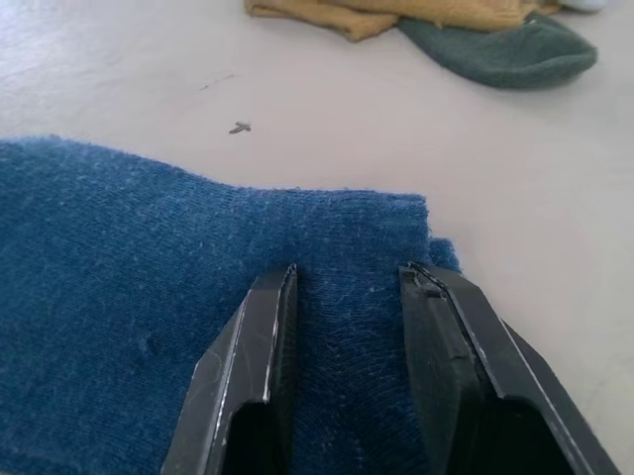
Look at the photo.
What is the distance between the camera and the point at (289, 298)?
=> 7.9 cm
Give me the range from the camera to the point at (572, 57).
=> 17.8 cm
What's the camera depth reading for the point at (117, 117)?
=> 15.5 cm
Give the depth of the point at (222, 114) relative to the camera.
=> 15.6 cm
